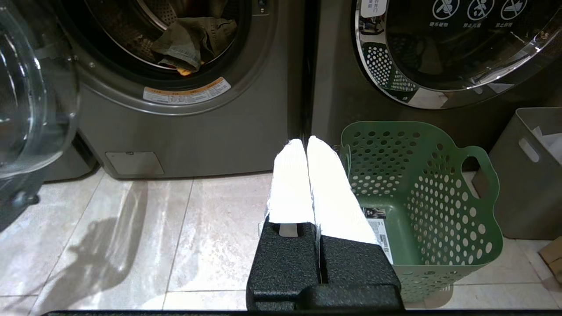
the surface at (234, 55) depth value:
0.74 m
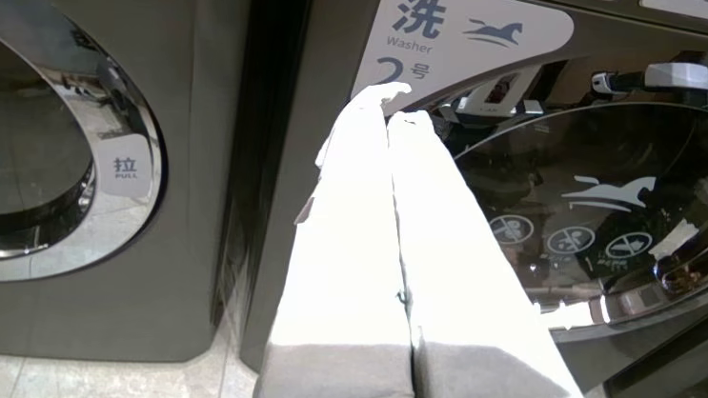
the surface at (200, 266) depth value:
0.86 m
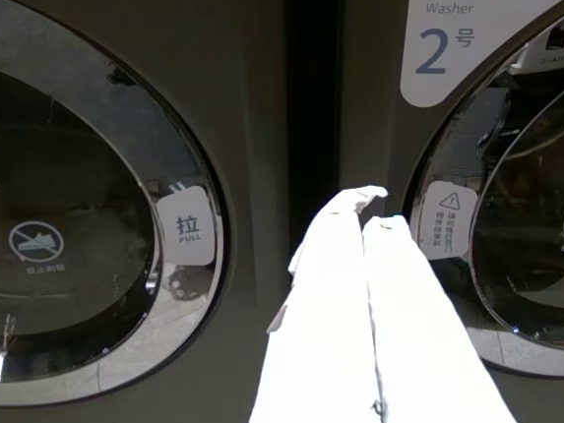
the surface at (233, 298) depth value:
0.77 m
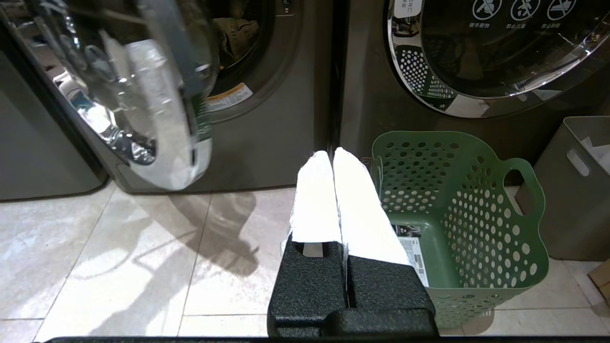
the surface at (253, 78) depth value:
0.76 m
